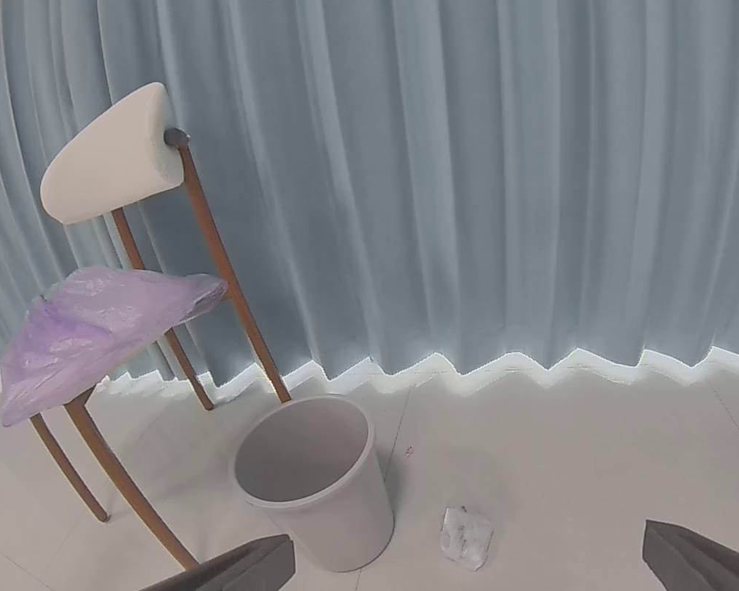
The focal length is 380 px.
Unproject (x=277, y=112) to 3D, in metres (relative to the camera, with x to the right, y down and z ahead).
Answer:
(-0.215, -0.402, 0.833)

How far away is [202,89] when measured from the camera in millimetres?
858

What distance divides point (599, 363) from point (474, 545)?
0.630m

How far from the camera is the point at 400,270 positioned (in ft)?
3.017

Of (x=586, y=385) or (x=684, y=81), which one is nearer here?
(x=684, y=81)

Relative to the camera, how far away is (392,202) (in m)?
0.863

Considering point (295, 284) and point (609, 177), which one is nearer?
point (609, 177)

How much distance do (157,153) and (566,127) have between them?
74.7cm

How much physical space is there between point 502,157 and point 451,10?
1.026ft

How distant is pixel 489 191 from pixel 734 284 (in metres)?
0.647

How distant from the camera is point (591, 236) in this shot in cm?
73.3

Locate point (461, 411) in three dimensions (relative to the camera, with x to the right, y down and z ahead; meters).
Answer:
(0.208, 0.267, 0.834)

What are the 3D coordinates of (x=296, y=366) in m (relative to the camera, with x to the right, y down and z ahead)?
(-0.201, 0.187, 1.037)

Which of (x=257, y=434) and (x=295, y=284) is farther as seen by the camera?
(x=295, y=284)

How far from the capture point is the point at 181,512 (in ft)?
2.299

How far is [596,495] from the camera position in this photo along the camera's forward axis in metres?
0.542

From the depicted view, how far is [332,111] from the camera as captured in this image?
30.34 inches

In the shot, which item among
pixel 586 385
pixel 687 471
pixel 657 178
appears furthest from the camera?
pixel 586 385

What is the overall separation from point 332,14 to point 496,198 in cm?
50.9

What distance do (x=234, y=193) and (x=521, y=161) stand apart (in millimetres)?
670

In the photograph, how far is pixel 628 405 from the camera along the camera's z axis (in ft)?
2.361

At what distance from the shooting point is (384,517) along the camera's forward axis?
0.564m

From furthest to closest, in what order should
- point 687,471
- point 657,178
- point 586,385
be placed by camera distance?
point 586,385 → point 657,178 → point 687,471
